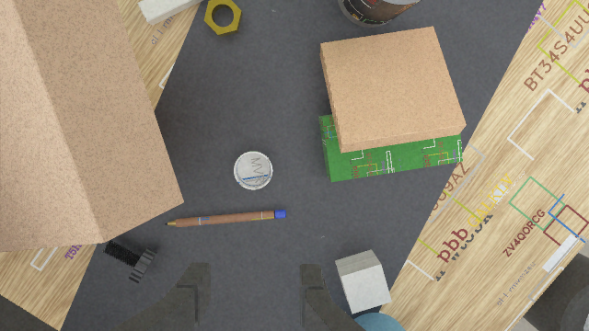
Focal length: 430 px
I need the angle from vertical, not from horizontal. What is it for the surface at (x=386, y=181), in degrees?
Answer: 90 deg.
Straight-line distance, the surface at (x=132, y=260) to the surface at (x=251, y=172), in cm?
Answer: 12 centimetres.
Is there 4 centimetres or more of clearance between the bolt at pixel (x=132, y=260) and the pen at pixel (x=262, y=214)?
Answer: Nope.
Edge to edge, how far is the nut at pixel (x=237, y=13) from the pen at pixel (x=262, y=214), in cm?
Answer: 14 centimetres.
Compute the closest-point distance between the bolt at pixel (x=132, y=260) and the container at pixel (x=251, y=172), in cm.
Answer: 9 centimetres.
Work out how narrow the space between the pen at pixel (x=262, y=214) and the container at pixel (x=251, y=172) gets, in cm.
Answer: 2 centimetres.
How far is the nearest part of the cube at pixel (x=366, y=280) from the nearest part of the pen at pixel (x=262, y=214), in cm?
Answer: 6 centimetres.
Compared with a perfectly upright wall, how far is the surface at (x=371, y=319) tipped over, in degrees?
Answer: 6 deg.
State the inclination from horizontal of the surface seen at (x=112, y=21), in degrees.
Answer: 57 deg.
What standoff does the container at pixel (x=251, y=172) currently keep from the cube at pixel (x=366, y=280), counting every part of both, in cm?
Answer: 9 centimetres.
